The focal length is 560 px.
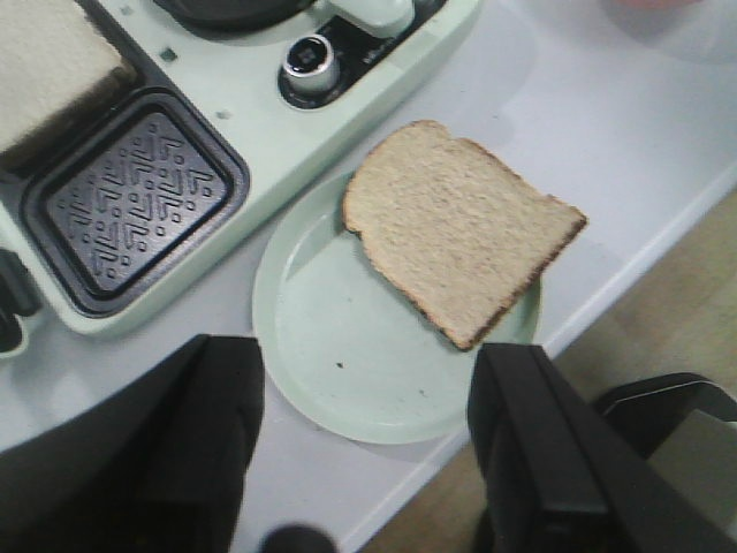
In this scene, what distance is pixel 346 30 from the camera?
371mm

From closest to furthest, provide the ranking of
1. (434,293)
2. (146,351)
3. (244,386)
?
1. (244,386)
2. (434,293)
3. (146,351)

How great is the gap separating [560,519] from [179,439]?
53 millimetres

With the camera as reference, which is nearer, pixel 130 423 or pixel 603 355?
pixel 130 423

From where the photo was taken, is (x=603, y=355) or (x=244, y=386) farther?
(x=603, y=355)

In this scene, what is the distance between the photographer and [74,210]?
372 mm

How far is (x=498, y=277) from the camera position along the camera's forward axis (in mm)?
343

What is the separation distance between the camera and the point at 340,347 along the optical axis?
370 millimetres

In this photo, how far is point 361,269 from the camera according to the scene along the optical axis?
0.385 meters

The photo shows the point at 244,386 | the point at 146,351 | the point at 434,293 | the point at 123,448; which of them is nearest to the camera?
the point at 123,448

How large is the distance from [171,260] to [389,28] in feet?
0.622

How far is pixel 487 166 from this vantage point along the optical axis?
35.8 centimetres

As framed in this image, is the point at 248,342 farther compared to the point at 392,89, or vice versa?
the point at 392,89

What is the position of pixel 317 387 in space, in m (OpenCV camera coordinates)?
(-0.034, 0.088, 0.363)

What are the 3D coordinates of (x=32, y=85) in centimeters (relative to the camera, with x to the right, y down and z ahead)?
(-21.9, -10.7, 37.0)

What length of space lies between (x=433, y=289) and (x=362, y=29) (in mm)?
164

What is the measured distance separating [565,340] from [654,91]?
0.603 feet

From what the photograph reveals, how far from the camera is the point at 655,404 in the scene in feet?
3.002

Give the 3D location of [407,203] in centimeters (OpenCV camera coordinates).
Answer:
(2.5, -3.1, 37.0)

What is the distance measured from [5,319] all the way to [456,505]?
92.2 cm

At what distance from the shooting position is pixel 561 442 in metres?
0.084

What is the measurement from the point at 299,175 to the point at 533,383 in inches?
11.31

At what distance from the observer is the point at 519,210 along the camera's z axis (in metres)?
0.347
